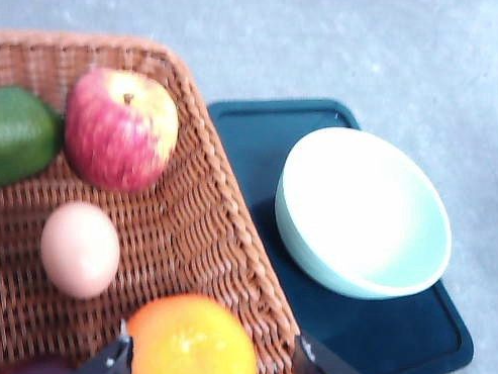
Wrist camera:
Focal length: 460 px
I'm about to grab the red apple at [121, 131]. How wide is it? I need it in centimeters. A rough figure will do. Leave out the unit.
7
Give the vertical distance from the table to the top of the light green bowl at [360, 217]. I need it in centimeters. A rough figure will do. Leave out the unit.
6
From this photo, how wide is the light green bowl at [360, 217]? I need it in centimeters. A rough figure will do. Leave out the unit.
14
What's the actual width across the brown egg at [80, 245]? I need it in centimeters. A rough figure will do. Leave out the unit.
4
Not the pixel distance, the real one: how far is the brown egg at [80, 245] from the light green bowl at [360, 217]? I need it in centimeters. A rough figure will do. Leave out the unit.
24
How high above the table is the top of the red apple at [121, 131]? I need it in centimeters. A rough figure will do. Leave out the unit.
8
